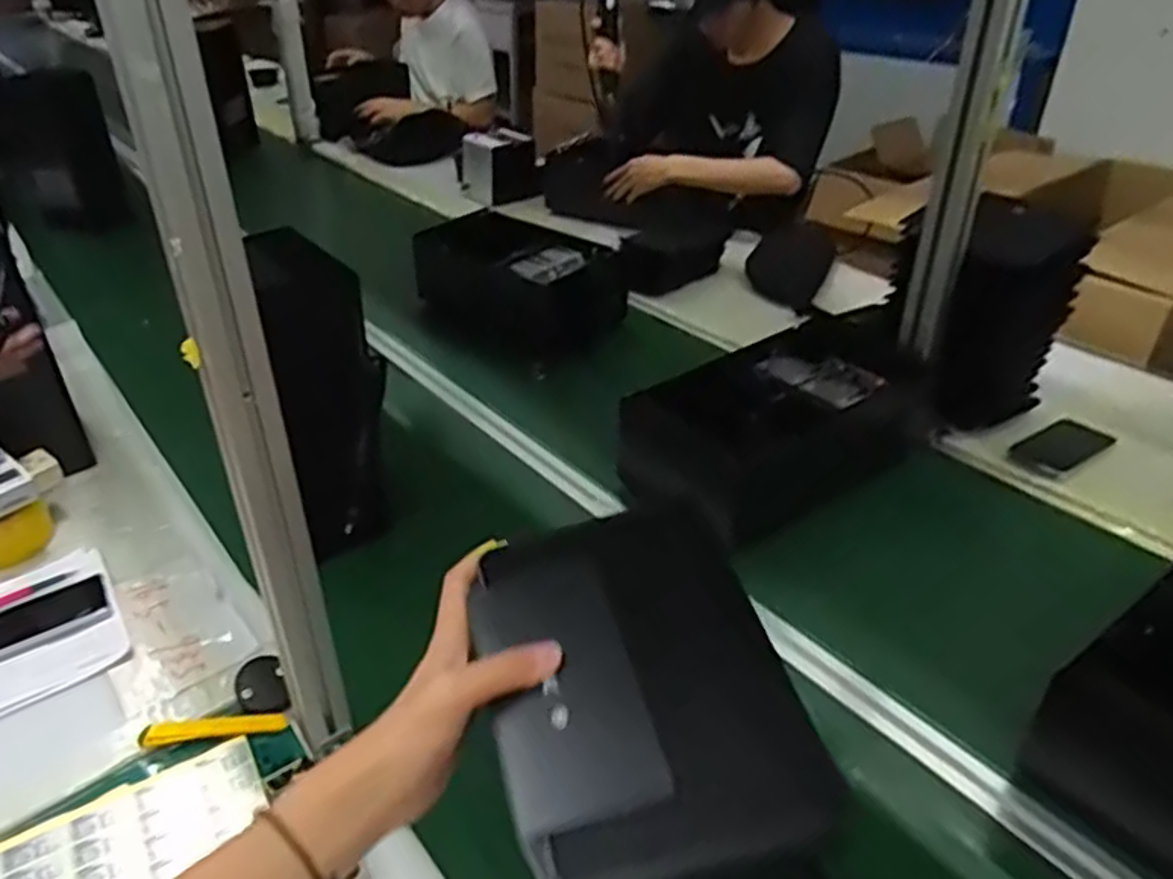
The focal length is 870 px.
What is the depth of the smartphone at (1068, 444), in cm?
111.8
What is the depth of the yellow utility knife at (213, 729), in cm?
84.9
